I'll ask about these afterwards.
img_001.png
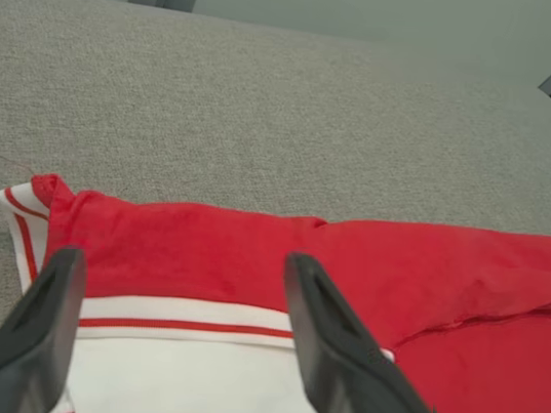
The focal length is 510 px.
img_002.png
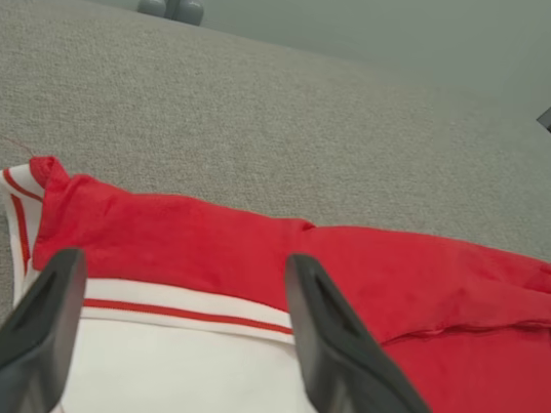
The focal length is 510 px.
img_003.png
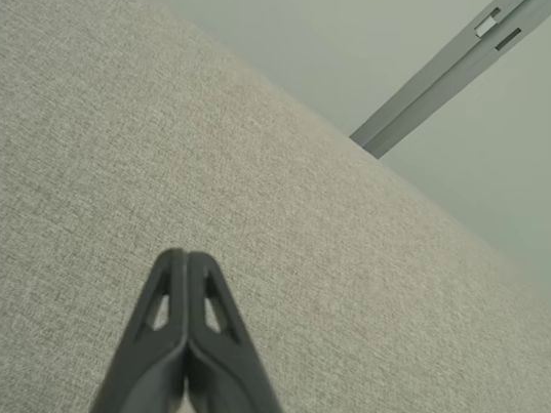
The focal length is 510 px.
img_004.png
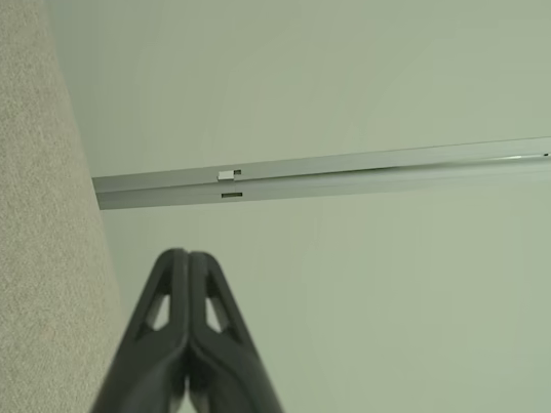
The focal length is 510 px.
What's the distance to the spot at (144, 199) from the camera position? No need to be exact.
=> 0.73 m
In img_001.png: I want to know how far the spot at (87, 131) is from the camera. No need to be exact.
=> 0.25 m
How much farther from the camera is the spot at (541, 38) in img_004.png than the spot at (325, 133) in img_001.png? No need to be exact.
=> 0.31 m
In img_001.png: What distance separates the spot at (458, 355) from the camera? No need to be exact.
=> 0.29 m
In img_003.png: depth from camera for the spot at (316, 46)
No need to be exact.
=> 0.65 m
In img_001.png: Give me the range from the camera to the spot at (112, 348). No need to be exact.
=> 0.19 m
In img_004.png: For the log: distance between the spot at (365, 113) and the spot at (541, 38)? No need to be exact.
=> 0.21 m
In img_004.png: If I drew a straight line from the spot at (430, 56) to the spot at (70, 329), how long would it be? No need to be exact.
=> 0.51 m
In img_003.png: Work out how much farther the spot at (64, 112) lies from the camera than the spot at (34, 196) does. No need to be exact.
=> 0.04 m
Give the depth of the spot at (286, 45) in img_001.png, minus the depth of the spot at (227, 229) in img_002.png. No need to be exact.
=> 0.18 m
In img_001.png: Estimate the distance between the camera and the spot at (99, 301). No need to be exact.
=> 0.19 m
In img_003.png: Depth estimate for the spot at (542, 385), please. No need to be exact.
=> 0.36 m
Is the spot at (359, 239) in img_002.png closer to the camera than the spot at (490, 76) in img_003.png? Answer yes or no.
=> yes
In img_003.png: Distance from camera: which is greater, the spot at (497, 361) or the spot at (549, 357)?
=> the spot at (549, 357)
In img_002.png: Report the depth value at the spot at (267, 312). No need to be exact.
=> 0.24 m
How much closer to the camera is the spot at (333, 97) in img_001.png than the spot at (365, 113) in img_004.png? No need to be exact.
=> 0.28 m
